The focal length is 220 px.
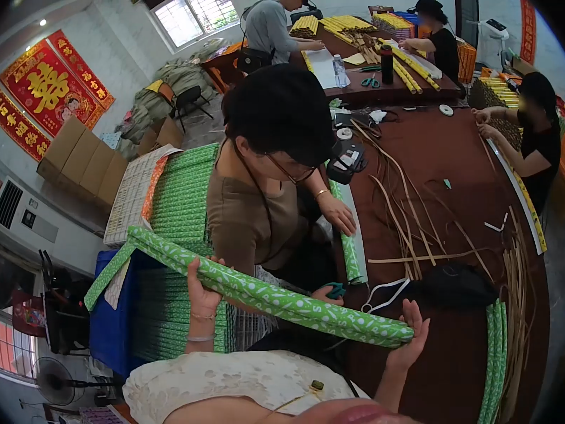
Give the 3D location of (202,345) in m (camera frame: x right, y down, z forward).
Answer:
(-0.159, 0.270, 0.355)

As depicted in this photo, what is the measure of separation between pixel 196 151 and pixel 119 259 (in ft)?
2.494

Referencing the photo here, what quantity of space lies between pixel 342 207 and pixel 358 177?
0.169 m

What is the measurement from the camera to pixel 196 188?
1.056m

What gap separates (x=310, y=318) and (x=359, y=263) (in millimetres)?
321

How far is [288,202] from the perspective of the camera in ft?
2.165

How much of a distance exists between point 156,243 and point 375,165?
78.8 centimetres

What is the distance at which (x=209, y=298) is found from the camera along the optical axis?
38.7 centimetres

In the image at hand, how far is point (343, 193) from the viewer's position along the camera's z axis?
0.754 meters

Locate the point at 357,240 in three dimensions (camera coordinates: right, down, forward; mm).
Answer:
(241, 89, 663)

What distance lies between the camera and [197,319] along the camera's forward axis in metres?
0.363

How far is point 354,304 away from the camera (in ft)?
1.919

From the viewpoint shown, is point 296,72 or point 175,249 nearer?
point 296,72

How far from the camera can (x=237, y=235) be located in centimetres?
50.4

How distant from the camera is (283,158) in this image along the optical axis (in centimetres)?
37.4

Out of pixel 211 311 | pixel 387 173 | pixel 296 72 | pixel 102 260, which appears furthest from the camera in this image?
pixel 102 260

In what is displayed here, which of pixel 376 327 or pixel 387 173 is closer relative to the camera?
pixel 376 327

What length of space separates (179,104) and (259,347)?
302.9cm

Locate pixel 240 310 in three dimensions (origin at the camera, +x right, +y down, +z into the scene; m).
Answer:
(-0.234, 0.551, 1.115)

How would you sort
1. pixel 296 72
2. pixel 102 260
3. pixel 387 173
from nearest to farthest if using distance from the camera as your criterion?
pixel 296 72, pixel 387 173, pixel 102 260

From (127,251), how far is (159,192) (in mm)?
430

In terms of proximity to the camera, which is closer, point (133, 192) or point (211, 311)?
point (211, 311)

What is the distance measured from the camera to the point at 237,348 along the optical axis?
3.138 ft
